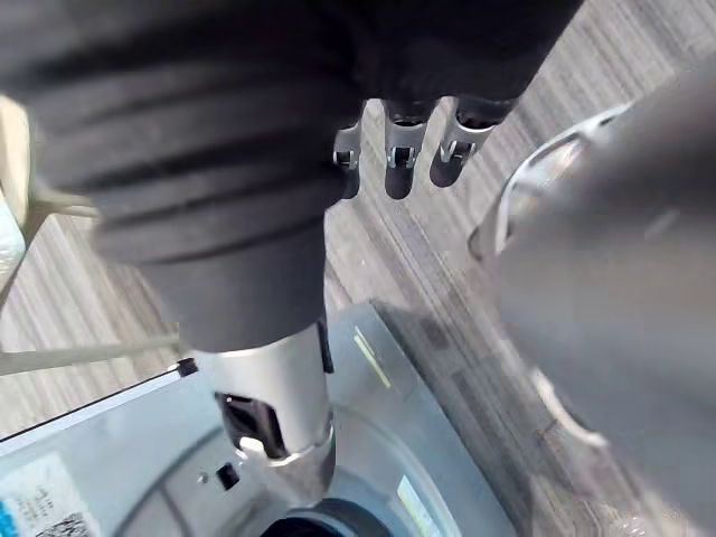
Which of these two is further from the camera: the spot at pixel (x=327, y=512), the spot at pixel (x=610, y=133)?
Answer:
The spot at pixel (x=327, y=512)
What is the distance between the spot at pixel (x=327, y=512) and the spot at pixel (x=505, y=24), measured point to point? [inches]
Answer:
14.8 inches
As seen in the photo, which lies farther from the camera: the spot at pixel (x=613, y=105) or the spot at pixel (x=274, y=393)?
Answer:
The spot at pixel (x=613, y=105)
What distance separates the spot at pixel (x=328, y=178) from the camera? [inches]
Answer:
2.4 inches
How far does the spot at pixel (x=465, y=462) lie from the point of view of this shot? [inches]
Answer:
23.0 inches
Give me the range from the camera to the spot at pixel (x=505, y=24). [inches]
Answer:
2.5 inches
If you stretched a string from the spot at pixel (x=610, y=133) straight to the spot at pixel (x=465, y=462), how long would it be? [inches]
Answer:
23.5 inches
